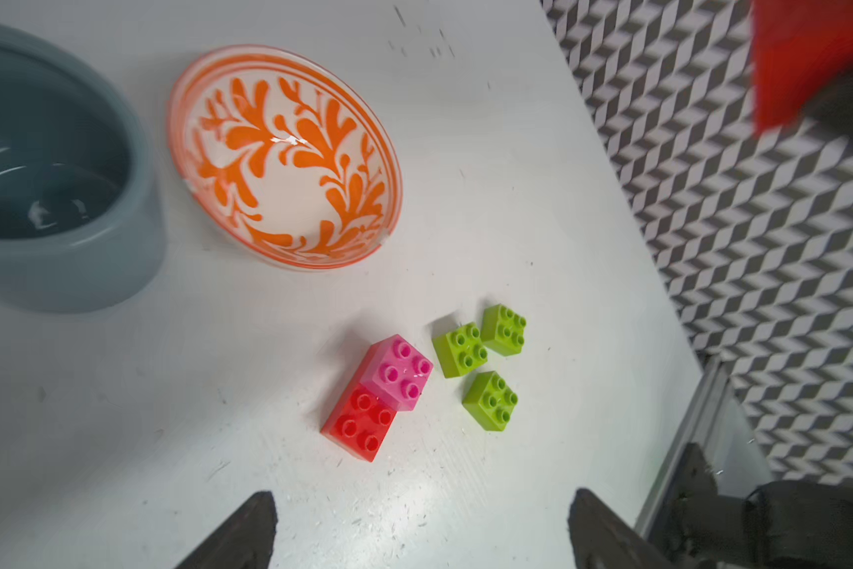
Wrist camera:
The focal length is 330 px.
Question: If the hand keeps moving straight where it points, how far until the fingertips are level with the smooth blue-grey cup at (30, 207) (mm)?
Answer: 87 mm

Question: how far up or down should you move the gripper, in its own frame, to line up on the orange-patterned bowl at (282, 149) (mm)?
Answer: Up 78 mm

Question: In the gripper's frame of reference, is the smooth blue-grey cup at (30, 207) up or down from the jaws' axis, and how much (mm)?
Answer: Up 60 mm

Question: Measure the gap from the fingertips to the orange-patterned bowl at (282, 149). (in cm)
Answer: 20.3 cm

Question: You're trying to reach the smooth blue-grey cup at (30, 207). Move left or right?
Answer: Left

